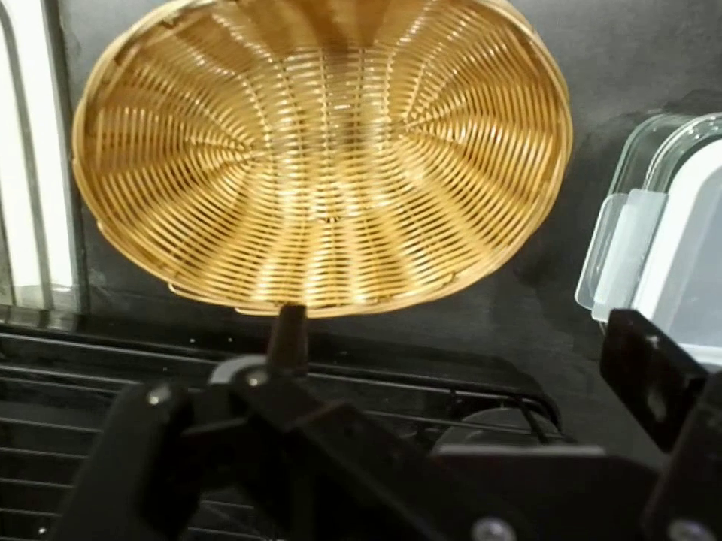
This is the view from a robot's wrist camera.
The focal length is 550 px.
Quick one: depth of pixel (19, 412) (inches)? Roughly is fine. Pixel (19, 412) sits about 12 inches away.
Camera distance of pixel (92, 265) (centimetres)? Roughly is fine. About 34 centimetres from the camera.
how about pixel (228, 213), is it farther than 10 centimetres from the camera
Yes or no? yes
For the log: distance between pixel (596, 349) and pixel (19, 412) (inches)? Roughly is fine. approx 14 inches
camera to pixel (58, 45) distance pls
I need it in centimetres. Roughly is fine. That's 28 centimetres.
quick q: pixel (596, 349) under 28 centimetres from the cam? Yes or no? no
